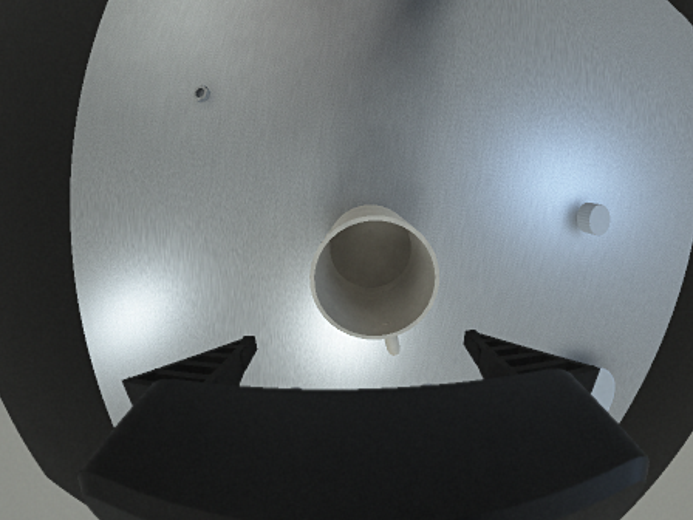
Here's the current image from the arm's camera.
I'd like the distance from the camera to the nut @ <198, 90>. 25.9 cm.
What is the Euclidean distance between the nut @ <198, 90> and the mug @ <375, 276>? 26.6 cm.
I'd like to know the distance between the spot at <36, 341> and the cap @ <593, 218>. 311.8 cm.
